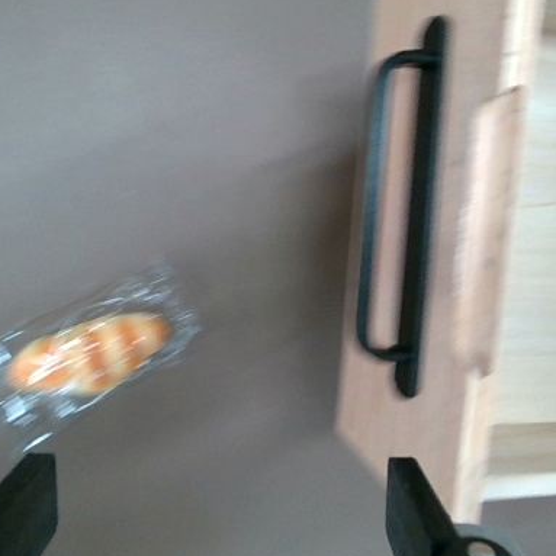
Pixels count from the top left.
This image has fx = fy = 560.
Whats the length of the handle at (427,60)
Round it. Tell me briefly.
17 cm.
